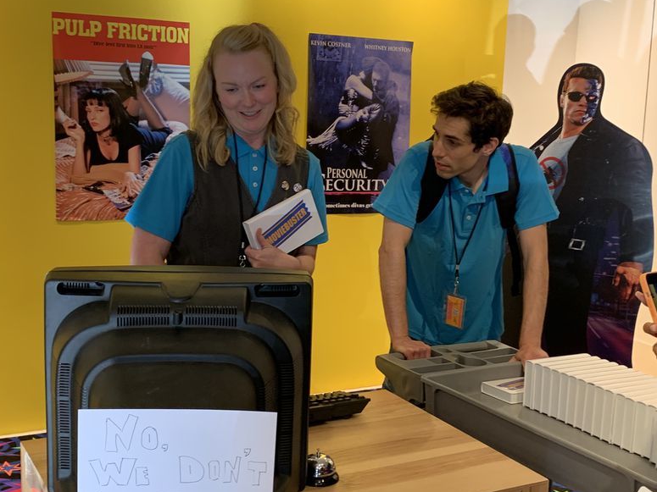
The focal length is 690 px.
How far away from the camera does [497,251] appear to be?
7.55 feet

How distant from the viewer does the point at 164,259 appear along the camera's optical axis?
1.84 meters

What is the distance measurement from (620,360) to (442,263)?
2125mm

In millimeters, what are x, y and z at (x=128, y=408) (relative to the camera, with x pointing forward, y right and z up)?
(865, -250, -203)

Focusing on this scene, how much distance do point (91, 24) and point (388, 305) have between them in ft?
7.07

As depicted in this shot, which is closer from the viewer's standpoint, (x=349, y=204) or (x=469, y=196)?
(x=469, y=196)

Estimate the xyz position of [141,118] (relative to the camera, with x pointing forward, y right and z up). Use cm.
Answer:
(353, -95, 65)

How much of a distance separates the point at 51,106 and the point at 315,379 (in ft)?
6.86

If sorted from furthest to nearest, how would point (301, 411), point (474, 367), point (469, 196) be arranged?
point (469, 196) → point (474, 367) → point (301, 411)

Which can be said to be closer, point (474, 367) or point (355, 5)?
point (474, 367)

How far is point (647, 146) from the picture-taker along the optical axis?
12.3 feet

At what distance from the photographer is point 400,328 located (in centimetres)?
215

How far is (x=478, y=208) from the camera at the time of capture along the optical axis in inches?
88.6

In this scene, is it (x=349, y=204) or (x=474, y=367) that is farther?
(x=349, y=204)

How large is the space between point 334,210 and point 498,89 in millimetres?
1367

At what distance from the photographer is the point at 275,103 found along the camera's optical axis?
73.8 inches

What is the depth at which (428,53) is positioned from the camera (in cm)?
419

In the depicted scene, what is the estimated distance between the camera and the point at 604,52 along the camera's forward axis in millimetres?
4018

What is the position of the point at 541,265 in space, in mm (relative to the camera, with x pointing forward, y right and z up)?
(2293, 706, -65)

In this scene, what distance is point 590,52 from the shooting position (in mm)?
4140

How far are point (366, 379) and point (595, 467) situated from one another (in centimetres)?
309

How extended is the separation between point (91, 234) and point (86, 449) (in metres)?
2.81

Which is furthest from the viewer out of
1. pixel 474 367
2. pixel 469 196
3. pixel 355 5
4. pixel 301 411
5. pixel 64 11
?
pixel 355 5
